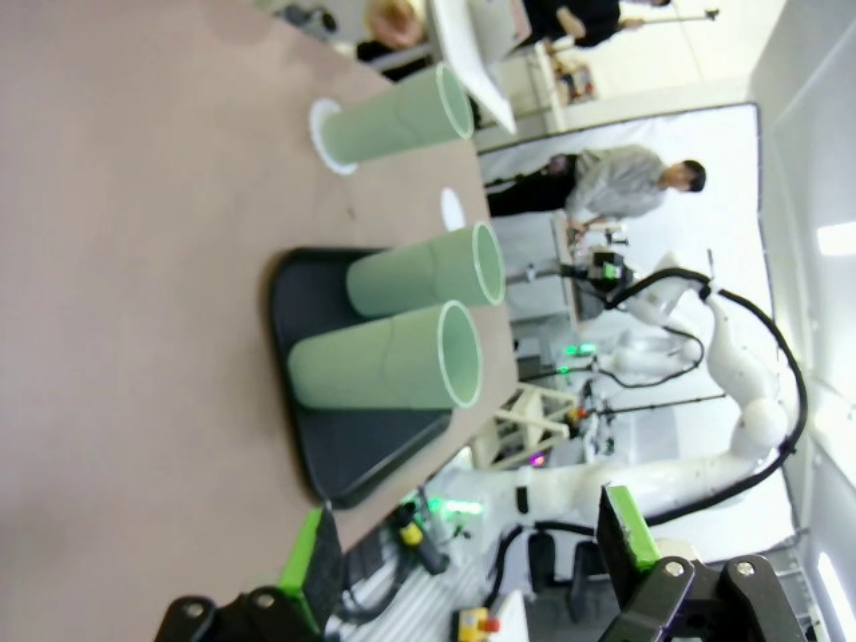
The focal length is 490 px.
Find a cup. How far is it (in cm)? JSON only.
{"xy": [415, 360], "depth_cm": 36.5}
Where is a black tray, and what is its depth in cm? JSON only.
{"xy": [352, 448], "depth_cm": 50.5}
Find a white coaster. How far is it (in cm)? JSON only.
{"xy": [323, 107], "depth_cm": 53.4}
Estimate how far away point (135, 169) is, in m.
0.30
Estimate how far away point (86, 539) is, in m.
0.23
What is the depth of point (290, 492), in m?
0.41
